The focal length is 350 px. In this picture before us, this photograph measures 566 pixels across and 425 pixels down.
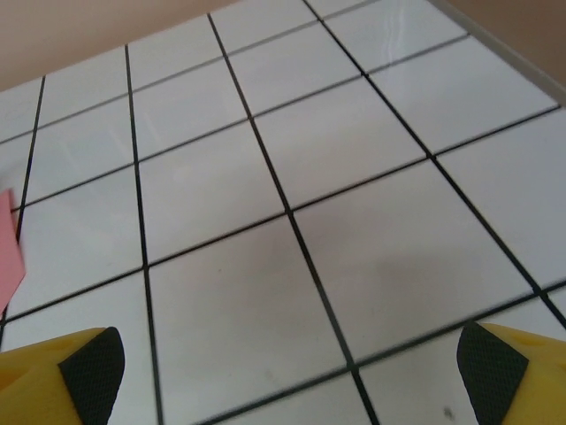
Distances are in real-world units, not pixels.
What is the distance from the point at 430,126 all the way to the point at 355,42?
0.400ft

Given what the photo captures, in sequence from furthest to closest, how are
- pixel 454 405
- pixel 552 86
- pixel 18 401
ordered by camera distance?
pixel 552 86 → pixel 454 405 → pixel 18 401

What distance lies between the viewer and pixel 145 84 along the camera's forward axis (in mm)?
342

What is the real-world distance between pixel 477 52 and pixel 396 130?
0.340 ft

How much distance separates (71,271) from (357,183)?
0.203 meters

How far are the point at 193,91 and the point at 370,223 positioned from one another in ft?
0.689

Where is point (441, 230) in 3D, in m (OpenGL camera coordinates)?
(0.091, -0.008, -0.200)

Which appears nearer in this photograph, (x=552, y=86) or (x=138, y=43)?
(x=552, y=86)

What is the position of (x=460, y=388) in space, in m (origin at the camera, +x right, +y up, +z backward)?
(0.081, -0.078, -0.157)

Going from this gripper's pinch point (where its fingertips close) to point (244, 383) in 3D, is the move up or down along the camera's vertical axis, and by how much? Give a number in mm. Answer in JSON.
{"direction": "down", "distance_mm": 51}

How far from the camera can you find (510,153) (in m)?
0.218

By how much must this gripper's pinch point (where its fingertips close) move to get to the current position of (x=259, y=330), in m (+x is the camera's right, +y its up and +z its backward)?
(-0.015, -0.028, -0.096)

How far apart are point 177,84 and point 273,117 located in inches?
4.58

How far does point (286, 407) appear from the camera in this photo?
0.167 meters

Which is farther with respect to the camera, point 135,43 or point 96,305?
point 135,43

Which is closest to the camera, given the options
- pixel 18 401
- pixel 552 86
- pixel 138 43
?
pixel 18 401

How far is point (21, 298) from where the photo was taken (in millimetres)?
233

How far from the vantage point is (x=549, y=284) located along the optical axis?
0.567ft

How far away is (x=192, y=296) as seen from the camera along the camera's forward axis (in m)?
0.209

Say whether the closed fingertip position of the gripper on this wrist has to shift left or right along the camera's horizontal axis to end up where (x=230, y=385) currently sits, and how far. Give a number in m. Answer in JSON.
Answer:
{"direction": "left", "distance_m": 0.029}

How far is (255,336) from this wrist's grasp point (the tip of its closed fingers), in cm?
10.2

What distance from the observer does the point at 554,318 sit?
165mm

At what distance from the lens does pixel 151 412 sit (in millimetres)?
178

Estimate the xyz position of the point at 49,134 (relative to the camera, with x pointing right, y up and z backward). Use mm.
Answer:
(-222, 78, -330)

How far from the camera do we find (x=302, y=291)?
0.197 meters

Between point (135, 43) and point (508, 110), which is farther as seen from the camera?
point (135, 43)

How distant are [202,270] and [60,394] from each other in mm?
146
